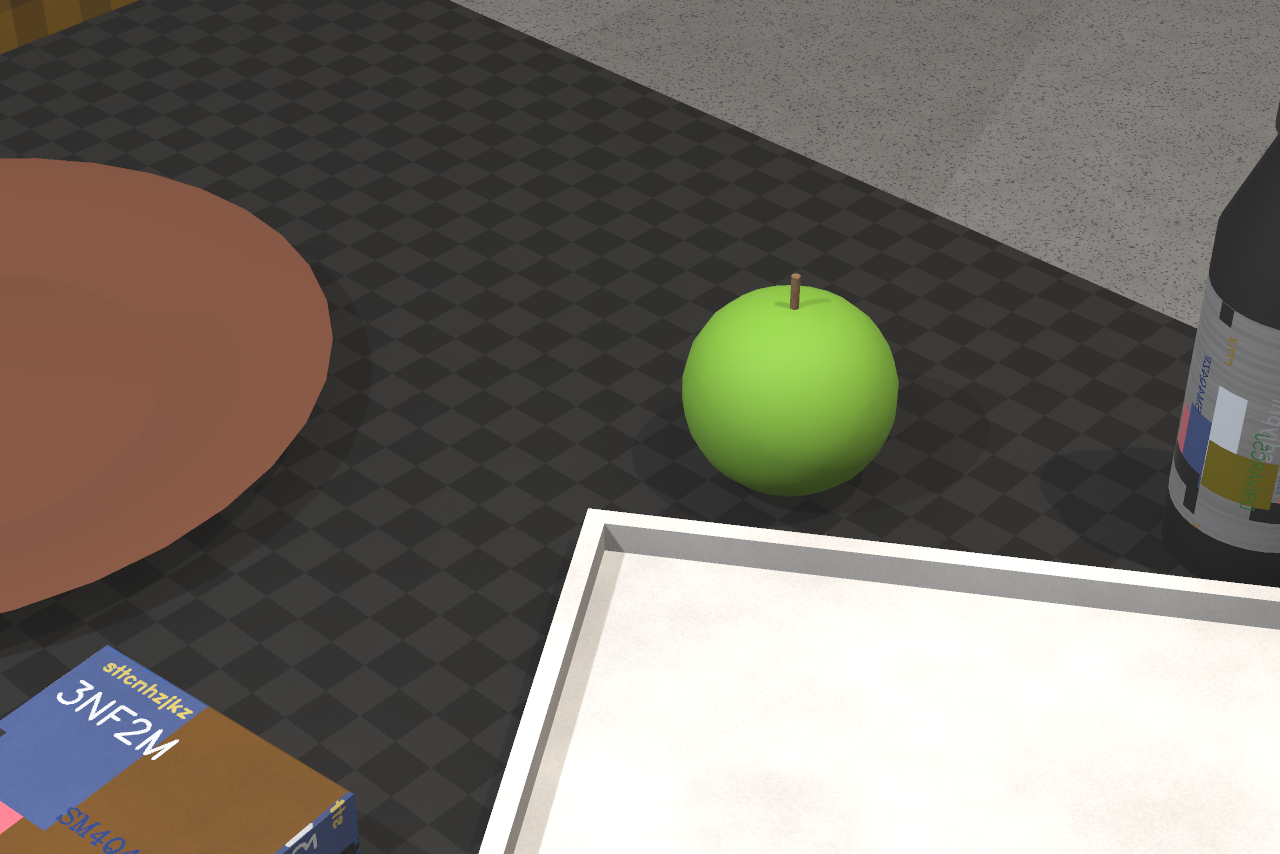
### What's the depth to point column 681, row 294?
Roughly 0.699 m from the viewpoint.

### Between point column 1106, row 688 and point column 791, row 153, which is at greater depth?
Point column 791, row 153 is further.

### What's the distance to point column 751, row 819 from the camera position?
Its depth is about 0.512 m.

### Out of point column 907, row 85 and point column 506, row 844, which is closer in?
That's point column 506, row 844.

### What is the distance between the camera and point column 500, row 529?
I'd estimate 0.603 m.

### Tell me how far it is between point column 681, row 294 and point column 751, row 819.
~0.231 m

